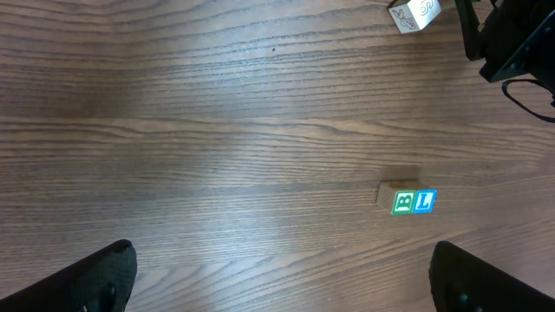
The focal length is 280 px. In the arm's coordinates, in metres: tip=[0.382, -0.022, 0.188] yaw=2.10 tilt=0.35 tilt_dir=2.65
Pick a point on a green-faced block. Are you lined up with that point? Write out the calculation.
Green-faced block: at (405, 196)
Where the gripper would land: (218, 138)
Gap right in the image ≈ 0.209 m
Gap up in the image ≈ -0.073 m
Image right, in the arm's axes = (cos(yaw), sin(yaw)) = (cos(2.10), sin(2.10)) = (-0.505, 0.863)
Image up, in the arm's axes = (-sin(yaw), cos(yaw)) = (-0.863, -0.505)
Move = gap right × image right + gap up × image up = 0.209 × (-0.505, 0.863) + (-0.073) × (-0.863, -0.505) = (-0.043, 0.217) m
New position = tip + move = (0.382, -0.022) + (-0.043, 0.217) = (0.339, 0.195) m
Distance to move = √((-0.043)² + 0.217²) = 0.221 m
Lined up (within 0.02 m)? 0.221 ≥ 0.02, so no
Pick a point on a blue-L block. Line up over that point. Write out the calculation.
Blue-L block: at (425, 202)
Where the gripper would land: (218, 138)
Gap right in the image ≈ 0.237 m
Gap up in the image ≈ -0.083 m
Image right, in the arm's axes = (cos(yaw), sin(yaw)) = (cos(2.10), sin(2.10)) = (-0.505, 0.863)
Image up, in the arm's axes = (-sin(yaw), cos(yaw)) = (-0.863, -0.505)
Move = gap right × image right + gap up × image up = 0.237 × (-0.505, 0.863) + (-0.083) × (-0.863, -0.505) = (-0.048, 0.246) m
New position = tip + move = (0.382, -0.022) + (-0.048, 0.246) = (0.334, 0.224) m
Distance to move = √((-0.048)² + 0.246²) = 0.251 m
Lined up before moving (within 0.02 m)? 0.251 ≥ 0.02, so no
